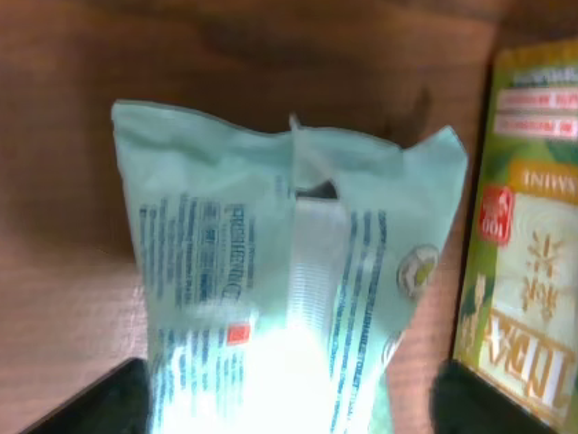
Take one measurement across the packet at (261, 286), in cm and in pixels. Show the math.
Actual size ≈ 6.0 cm
Endpoints: (145, 286), (425, 286)
Apparent size = 425 - 145 = 280 px
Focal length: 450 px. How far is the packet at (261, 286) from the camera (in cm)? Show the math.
Distance = focal length × actual size / apparent size = 450 × 6.0 / 280 = 9.6 cm
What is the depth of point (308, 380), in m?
0.099
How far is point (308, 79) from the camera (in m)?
0.113
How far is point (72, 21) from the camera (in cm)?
10.2
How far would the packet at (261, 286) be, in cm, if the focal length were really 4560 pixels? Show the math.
Distance = focal length × actual size / apparent size = 4560 × 6.0 / 280 = 97.7 cm
